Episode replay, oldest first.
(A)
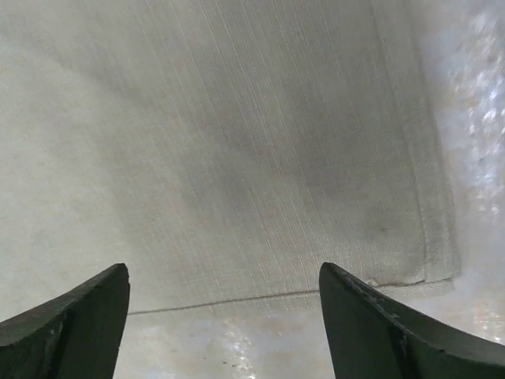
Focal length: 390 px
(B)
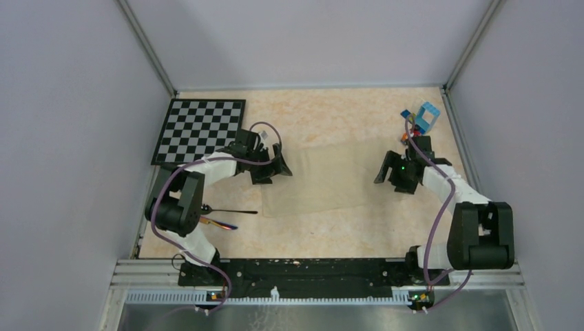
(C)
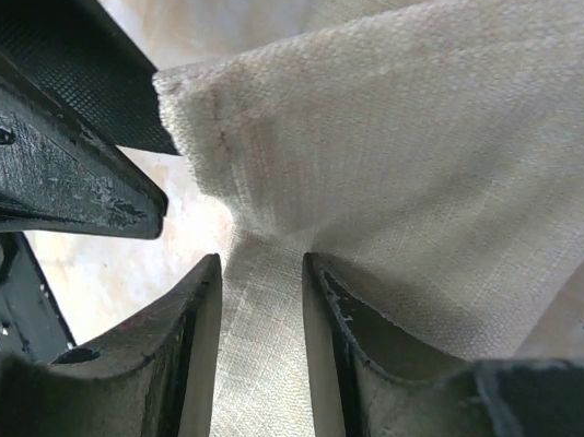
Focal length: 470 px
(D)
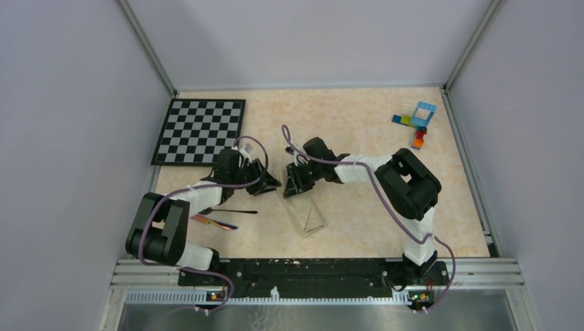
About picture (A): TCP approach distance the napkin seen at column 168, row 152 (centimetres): 5.4
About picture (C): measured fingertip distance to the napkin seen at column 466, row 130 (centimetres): 7.4
